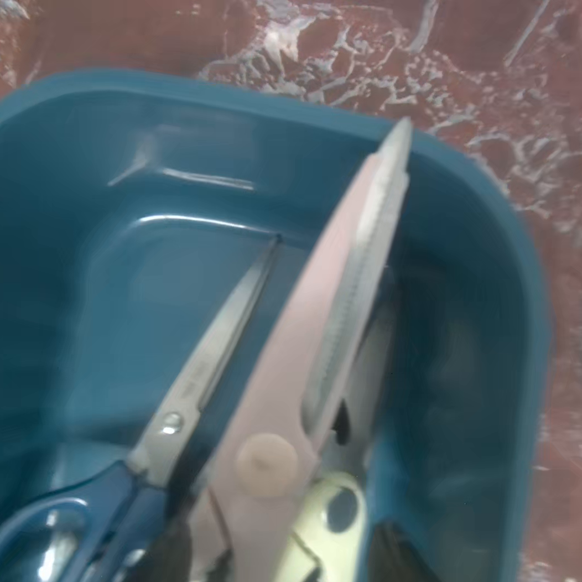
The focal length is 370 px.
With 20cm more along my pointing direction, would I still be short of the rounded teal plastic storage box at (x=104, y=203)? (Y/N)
N.

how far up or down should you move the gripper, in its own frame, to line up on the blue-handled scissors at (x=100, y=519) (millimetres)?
25mm down.

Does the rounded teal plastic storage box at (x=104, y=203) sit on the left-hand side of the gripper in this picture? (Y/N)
Y.

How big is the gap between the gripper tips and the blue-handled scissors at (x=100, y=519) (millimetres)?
Approx. 72mm.

